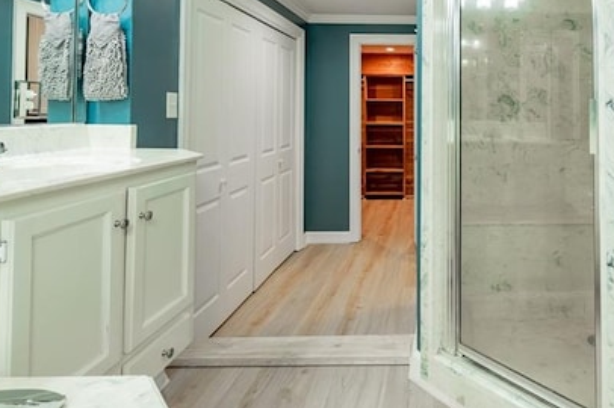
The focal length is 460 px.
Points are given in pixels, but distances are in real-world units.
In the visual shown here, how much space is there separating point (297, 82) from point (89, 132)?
2435 mm

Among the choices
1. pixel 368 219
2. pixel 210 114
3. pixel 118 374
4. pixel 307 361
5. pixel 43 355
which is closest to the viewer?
pixel 43 355

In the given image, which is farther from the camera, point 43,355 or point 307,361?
point 307,361

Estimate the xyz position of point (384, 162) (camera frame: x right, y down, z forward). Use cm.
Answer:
(127, -68, 724)

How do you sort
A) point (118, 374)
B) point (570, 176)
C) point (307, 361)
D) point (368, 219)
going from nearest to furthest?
point (118, 374)
point (570, 176)
point (307, 361)
point (368, 219)

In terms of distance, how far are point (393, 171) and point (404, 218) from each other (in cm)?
161

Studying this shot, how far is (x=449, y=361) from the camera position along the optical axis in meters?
1.89

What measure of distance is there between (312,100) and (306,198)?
0.96 m

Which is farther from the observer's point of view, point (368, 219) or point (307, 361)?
point (368, 219)

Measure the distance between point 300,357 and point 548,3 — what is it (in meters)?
2.06

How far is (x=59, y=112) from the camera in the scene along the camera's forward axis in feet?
6.69

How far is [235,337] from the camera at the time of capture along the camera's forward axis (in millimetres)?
2634

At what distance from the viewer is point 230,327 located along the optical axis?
9.27 feet

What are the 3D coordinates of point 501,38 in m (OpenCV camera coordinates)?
(0.91, -0.77, 1.99)

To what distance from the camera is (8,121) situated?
1.75 meters

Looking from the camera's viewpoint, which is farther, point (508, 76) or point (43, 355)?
point (508, 76)

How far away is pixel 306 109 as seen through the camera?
14.7 ft

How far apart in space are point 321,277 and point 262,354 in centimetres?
131

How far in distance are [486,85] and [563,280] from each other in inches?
38.2

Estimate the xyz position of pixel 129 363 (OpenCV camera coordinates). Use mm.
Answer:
(-540, 489, 1579)

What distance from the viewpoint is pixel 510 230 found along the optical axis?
2139 millimetres

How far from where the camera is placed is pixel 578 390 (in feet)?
5.03

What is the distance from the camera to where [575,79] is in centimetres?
182
